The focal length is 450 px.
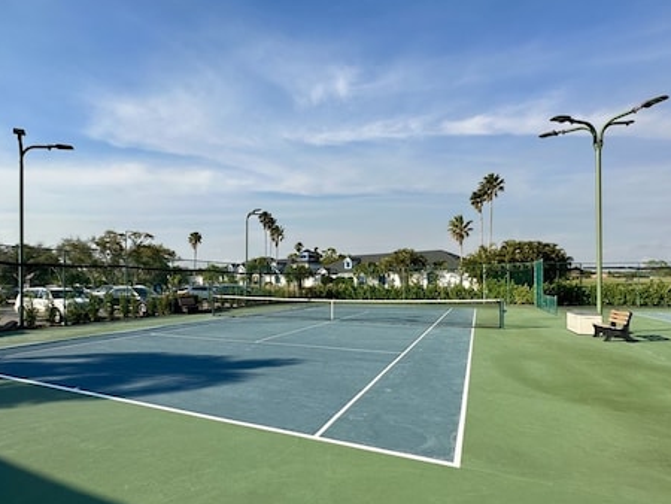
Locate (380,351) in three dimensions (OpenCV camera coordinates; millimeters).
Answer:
(1161, 2693, 12209)

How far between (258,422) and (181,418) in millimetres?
1131

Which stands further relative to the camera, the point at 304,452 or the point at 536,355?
the point at 536,355

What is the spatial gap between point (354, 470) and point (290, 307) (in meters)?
24.8

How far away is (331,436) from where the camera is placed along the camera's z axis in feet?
18.1

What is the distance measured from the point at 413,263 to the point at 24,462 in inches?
2890

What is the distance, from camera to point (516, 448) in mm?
5389

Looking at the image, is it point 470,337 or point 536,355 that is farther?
point 470,337

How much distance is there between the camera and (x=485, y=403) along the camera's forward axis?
7.27 m

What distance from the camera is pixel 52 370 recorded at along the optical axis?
8.98 meters

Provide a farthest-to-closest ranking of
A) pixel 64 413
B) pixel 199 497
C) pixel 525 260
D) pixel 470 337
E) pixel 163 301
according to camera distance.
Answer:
pixel 525 260 → pixel 163 301 → pixel 470 337 → pixel 64 413 → pixel 199 497

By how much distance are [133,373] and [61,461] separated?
4.67m

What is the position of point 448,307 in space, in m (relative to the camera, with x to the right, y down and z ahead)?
(7.24, 3.81, 30.83)

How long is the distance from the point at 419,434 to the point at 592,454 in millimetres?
1852

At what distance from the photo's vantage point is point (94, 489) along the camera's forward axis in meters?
3.83

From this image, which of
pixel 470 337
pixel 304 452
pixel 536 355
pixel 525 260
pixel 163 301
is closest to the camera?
pixel 304 452

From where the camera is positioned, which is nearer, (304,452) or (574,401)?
(304,452)

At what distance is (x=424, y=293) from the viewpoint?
33954 mm

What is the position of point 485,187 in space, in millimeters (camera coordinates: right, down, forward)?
(18077, -7730, 59333)

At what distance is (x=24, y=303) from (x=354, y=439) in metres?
17.8

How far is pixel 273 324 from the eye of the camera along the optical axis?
19.1m

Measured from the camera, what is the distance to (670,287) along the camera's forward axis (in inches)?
1121

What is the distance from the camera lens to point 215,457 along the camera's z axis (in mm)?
4722
